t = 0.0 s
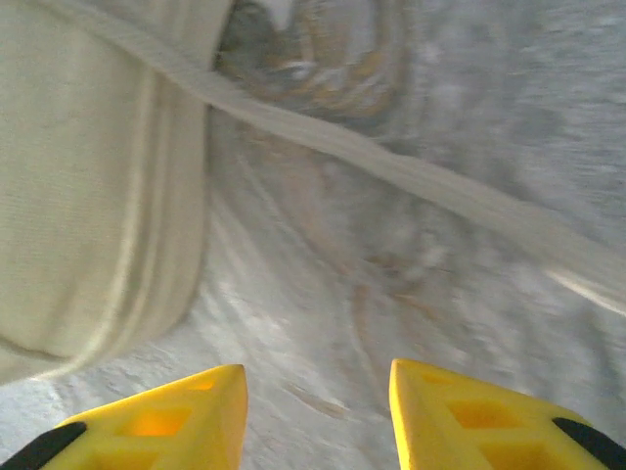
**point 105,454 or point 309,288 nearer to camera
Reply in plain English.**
Of point 105,454 and point 309,288, the camera is closer to point 105,454.

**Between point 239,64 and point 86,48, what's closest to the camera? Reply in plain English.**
Of point 239,64 and point 86,48, the shallower in depth is point 86,48.

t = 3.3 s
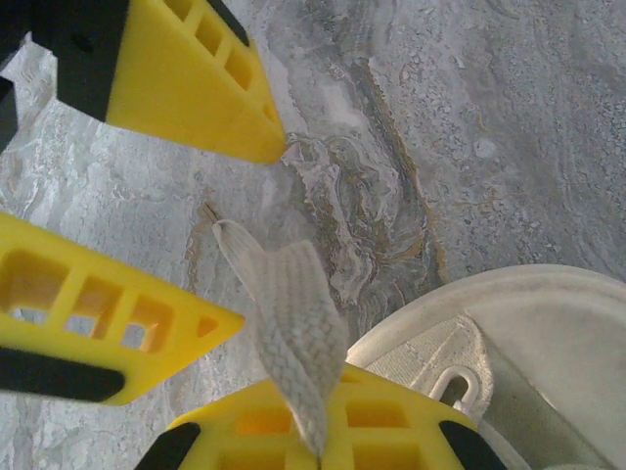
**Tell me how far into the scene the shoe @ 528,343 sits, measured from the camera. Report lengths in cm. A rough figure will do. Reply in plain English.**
The shoe @ 528,343 is at a depth of 12 centimetres.

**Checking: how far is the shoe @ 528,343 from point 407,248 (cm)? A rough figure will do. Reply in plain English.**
The 3D distance between the shoe @ 528,343 and point 407,248 comes to 8 centimetres.

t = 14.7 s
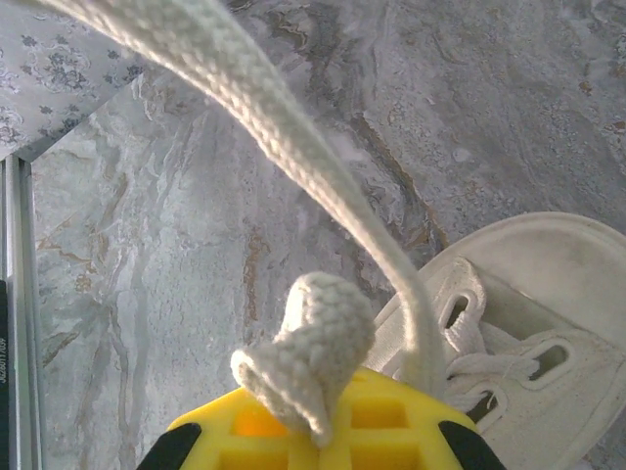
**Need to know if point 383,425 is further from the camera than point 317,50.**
no

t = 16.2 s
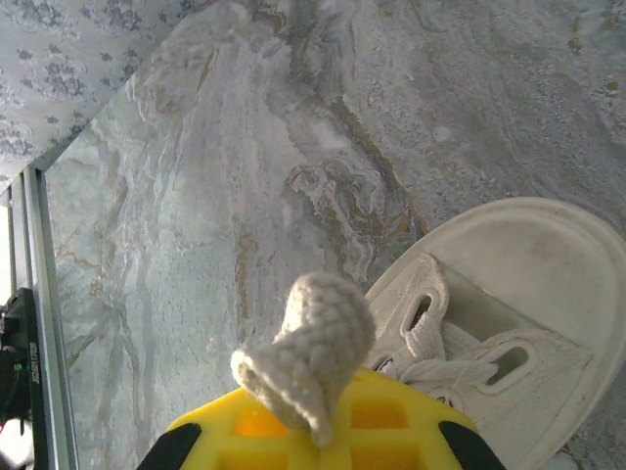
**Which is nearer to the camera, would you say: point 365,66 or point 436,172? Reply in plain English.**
In the comparison between point 365,66 and point 436,172, the closer to the camera is point 436,172.

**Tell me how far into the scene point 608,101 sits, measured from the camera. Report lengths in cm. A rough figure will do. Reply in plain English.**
The estimated depth of point 608,101 from the camera is 19 centimetres.

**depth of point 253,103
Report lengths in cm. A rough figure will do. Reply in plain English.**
The scene depth at point 253,103 is 33 centimetres.

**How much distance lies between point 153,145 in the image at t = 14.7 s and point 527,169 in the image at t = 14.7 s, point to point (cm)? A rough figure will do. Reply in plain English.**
The distance from point 153,145 in the image at t = 14.7 s to point 527,169 in the image at t = 14.7 s is 34 centimetres.

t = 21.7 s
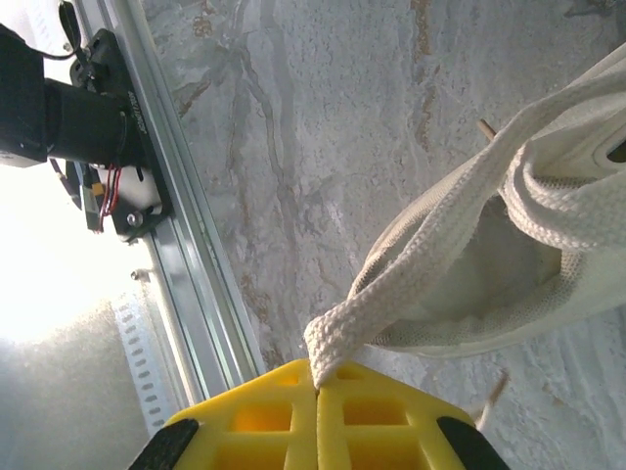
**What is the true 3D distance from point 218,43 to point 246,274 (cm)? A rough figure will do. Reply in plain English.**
The Euclidean distance from point 218,43 to point 246,274 measures 18 centimetres.

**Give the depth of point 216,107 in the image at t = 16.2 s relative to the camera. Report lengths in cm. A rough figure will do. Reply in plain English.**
Along the camera's viewing axis, point 216,107 in the image at t = 16.2 s is 36 centimetres out.

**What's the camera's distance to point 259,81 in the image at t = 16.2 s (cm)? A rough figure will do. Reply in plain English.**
In camera coordinates, point 259,81 in the image at t = 16.2 s has a depth of 34 centimetres.

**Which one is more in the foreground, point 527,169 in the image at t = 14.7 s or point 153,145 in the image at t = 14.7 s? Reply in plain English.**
Of point 527,169 in the image at t = 14.7 s and point 153,145 in the image at t = 14.7 s, the lower depth value goes to point 527,169 in the image at t = 14.7 s.

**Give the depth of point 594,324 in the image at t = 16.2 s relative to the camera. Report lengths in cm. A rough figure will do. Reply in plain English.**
Point 594,324 in the image at t = 16.2 s appears at a camera distance of 13 centimetres.

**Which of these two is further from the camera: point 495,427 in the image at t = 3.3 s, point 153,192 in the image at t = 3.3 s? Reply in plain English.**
Between point 495,427 in the image at t = 3.3 s and point 153,192 in the image at t = 3.3 s, the object deeper in the scene is point 153,192 in the image at t = 3.3 s.

